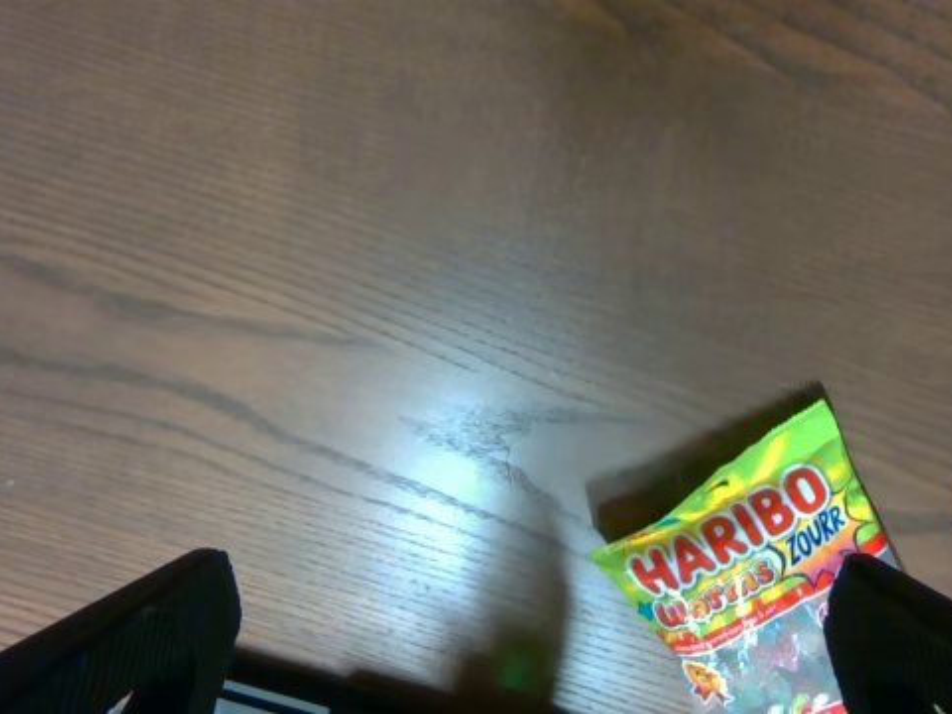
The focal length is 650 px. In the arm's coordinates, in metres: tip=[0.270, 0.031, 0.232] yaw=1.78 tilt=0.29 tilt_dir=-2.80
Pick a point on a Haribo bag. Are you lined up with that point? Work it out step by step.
Haribo bag: pixel (722, 574)
Going straight down, the gripper lands at: (542, 345)
Error right in the picture ≈ 0.093 m
Error up in the picture ≈ -0.111 m
Picture right, in the arm's axes = (cos(yaw), sin(yaw)) = (cos(1.78), sin(1.78)) = (-0.208, 0.978)
Picture up, in the arm's axes = (-sin(yaw), cos(yaw)) = (-0.978, -0.208)
Move = error right * picture right + error up * picture up = 0.093 * (-0.208, 0.978) + (-0.111) * (-0.978, -0.208) = (0.089, 0.114) m
Goal = tip + move = (0.270, 0.031) + (0.089, 0.114) = (0.359, 0.145) m
Length of the move = sqrt(0.089^2 + 0.114^2) = 0.145 m
Lined up (within 0.02 m)? 0.145 >= 0.02, so no
